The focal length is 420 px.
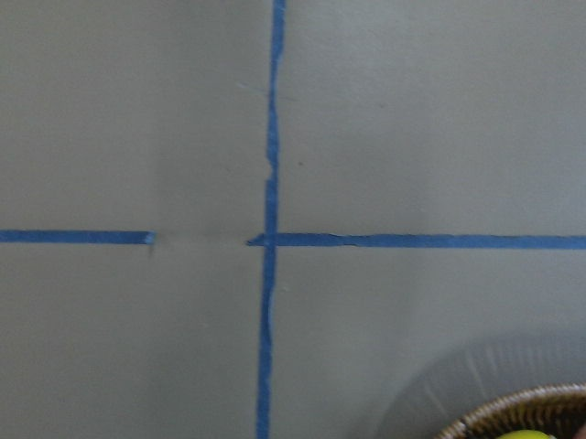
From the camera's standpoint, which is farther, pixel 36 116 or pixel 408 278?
pixel 36 116

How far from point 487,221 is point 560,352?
106 millimetres

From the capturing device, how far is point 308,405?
12.13 inches

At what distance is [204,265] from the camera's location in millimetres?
318

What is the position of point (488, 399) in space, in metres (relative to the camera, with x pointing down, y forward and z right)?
(0.129, 0.301, 0.138)

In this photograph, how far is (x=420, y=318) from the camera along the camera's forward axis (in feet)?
1.008

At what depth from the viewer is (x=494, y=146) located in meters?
0.311

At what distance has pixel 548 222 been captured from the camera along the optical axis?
1.005ft

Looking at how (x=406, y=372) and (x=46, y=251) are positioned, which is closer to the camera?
(x=406, y=372)

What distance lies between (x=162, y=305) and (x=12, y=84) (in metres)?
0.214

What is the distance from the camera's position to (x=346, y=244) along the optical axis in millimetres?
313

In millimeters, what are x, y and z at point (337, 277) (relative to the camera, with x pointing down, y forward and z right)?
(44, 312, 32)

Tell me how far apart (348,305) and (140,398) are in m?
0.170

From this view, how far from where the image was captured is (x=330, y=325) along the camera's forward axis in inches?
12.23

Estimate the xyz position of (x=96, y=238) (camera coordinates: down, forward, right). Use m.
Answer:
(0.015, 0.324, -0.151)

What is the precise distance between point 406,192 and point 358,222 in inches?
1.66

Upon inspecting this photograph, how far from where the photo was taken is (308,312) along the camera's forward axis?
0.312 m

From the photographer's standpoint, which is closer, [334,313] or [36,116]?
[334,313]

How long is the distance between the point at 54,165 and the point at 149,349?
6.32 inches

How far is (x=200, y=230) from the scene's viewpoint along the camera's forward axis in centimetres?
32.0

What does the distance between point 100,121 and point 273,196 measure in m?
0.148
